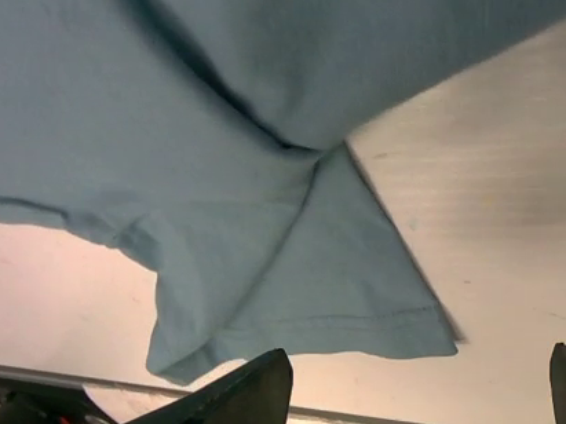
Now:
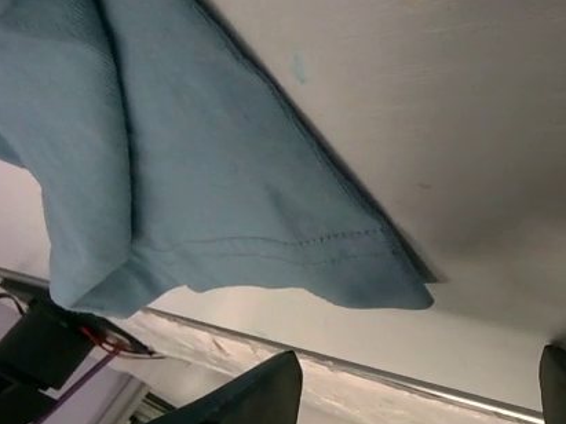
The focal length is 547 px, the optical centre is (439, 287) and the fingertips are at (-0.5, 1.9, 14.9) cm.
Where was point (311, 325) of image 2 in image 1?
[347, 385]
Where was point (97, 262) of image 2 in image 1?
[204, 335]
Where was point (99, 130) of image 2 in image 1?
[263, 248]
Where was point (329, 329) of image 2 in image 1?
[361, 388]
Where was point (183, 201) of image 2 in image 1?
[287, 294]
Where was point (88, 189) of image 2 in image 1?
[234, 282]
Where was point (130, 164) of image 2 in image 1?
[264, 270]
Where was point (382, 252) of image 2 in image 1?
[432, 320]
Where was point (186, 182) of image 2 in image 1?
[299, 281]
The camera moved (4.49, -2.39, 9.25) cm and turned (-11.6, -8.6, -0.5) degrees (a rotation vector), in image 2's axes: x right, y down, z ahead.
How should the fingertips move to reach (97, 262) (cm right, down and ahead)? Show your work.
In image 1: (204, 335)
Lens distortion: small
With the camera's turn undone = (204, 335) rotated by (11.6, 8.6, 0.5) degrees = (296, 222)
Disparity in x = 296 - 97 = 199 px
Pixels from centre = 296 - 439 = -143 px
Depth = (focal length × move right - pixels from centre × move ahead) / disparity = (547 × 4.49 - (-143) × 9.25) / 199 = (2456.03 - (-1322.75)) / 199 = 3778.78 / 199 = 19.0 cm
Right of the camera ≈ -12.1 cm
Down from the camera ≈ -0.9 cm
From the fingertips = (right, down, depth) - fingertips = (-12.1, -0.9, 19.0) - (-0.5, 1.9, 14.9) = (-11.6, -2.8, 4.1) cm
Between the fingers? no
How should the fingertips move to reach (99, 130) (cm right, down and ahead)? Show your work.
In image 1: (263, 248)
Lens distortion: small
With the camera's turn undone = (263, 248) rotated by (11.6, 8.6, 0.5) degrees = (347, 136)
Disparity in x = 347 - 99 = 248 px
Pixels from centre = 347 - 439 = -92 px
Depth = (focal length × move right - pixels from centre × move ahead) / disparity = (547 × 4.49 - (-92) × 9.25) / 248 = (2456.03 - (-851)) / 248 = 3307.03 / 248 = 13.3 cm
Right of the camera ≈ -8.4 cm
Down from the camera ≈ -3.9 cm
From the fingertips = (right, down, depth) - fingertips = (-8.4, -3.9, 13.3) - (-0.5, 1.9, 14.9) = (-7.9, -5.8, -1.6) cm
Between the fingers? no
